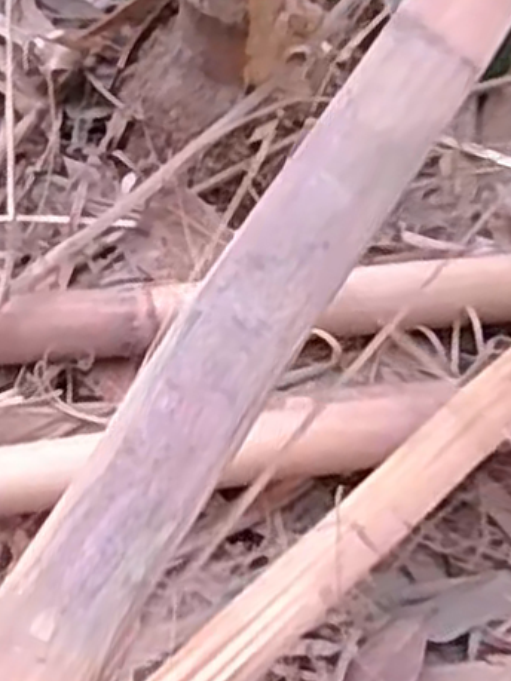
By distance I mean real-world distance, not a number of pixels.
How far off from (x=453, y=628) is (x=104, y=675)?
453 mm

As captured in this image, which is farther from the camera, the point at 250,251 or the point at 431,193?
the point at 431,193

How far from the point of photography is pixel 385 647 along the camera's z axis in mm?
615

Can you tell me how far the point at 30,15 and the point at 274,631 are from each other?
0.64 meters

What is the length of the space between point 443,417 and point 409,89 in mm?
365

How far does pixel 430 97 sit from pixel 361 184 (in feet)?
0.12

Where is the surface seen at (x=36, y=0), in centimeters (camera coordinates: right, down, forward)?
(-20.9, -32.5, 96.8)

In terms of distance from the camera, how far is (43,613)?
0.24 m

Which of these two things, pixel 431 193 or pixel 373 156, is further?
pixel 431 193

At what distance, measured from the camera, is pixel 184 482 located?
25.2 centimetres

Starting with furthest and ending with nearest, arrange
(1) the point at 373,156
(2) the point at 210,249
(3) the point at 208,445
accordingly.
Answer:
(2) the point at 210,249, (1) the point at 373,156, (3) the point at 208,445

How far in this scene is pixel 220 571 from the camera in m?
0.69

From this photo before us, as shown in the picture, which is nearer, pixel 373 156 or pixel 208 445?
pixel 208 445

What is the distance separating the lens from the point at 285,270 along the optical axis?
0.27m

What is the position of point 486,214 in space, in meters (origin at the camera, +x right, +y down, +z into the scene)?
(0.171, -0.096, 0.804)

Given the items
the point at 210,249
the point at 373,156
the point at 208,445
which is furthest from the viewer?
the point at 210,249

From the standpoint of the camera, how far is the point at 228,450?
10.12 inches

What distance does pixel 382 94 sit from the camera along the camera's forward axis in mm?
294

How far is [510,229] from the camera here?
0.80 metres

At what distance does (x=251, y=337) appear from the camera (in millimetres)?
265

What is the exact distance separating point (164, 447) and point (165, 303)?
18.96 inches

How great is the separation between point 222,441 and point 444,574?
45.3cm

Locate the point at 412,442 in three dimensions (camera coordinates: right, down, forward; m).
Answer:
(0.087, 0.056, 0.629)
